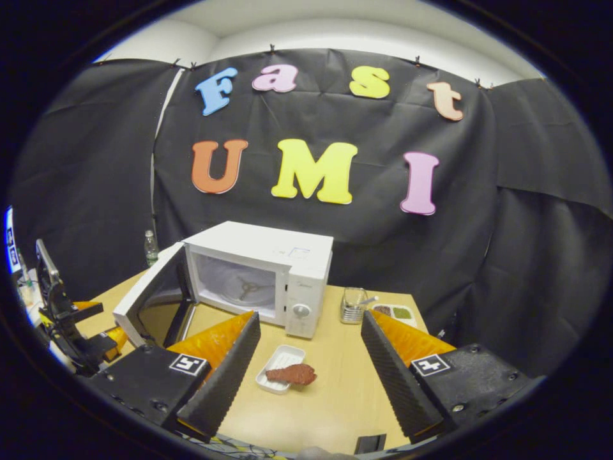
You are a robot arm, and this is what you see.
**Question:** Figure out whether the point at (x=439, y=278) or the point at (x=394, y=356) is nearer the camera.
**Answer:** That's the point at (x=394, y=356).

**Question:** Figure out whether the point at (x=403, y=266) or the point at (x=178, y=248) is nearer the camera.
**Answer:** That's the point at (x=178, y=248).

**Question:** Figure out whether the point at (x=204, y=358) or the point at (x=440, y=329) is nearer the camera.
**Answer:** That's the point at (x=204, y=358).

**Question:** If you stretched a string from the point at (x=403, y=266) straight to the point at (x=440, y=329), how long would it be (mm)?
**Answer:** They're about 594 millimetres apart.

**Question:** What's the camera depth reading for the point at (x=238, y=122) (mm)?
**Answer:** Its depth is about 852 millimetres.

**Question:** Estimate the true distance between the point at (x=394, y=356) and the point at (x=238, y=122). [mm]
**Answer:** It comes to 1102 millimetres.

